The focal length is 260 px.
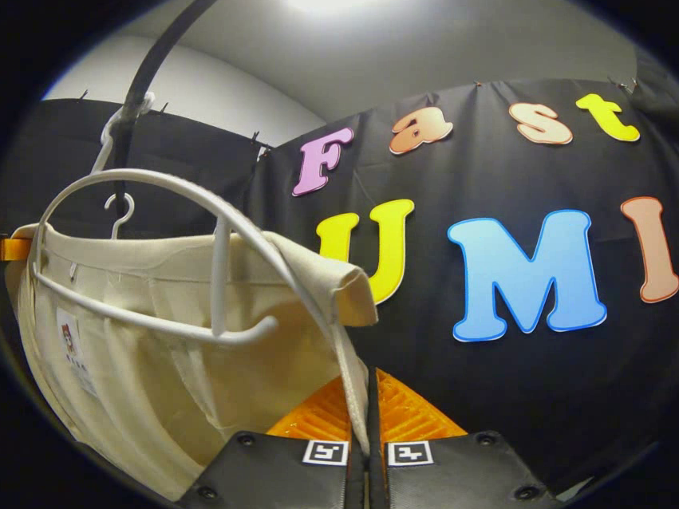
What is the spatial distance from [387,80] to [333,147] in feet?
5.022

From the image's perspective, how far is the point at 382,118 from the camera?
2.836ft

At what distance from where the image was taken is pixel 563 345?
0.379 m

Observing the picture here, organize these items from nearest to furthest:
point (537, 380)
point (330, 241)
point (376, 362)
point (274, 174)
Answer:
point (537, 380), point (376, 362), point (330, 241), point (274, 174)

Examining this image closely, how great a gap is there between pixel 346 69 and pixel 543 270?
2248 millimetres

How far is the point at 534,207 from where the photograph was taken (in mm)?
480

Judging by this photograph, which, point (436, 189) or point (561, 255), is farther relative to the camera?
point (436, 189)

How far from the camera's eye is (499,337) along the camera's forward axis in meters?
0.468

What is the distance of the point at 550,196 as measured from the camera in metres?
0.461

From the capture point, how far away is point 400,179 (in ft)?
2.364

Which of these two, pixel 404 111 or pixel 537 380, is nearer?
pixel 537 380

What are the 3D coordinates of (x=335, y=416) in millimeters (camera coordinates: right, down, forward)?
(-4, 77, 87)

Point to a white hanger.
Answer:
[173, 200]

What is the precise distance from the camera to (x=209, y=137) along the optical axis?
1.061 m

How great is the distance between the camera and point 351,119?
968 millimetres

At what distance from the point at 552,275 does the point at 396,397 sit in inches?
22.02

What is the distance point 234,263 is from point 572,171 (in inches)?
30.36

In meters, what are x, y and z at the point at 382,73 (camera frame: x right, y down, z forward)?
(0.310, -1.771, 1.654)
